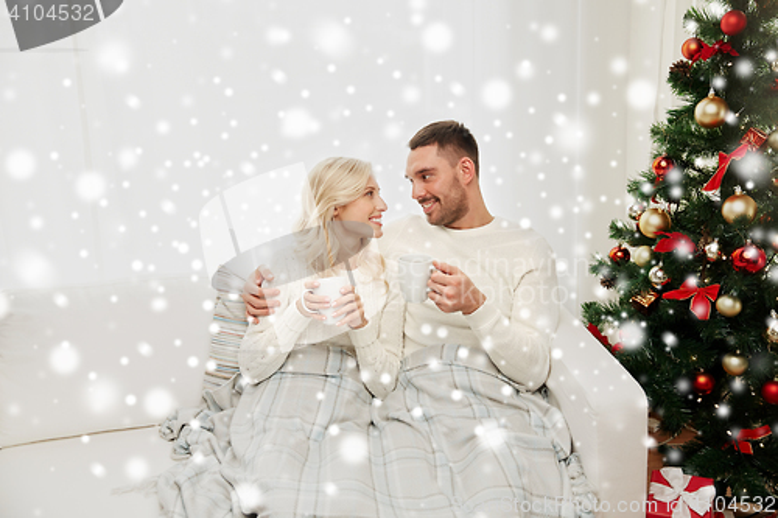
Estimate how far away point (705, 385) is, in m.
1.60
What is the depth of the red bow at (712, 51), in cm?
145.6
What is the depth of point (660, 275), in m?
1.60
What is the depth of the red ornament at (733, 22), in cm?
139.5
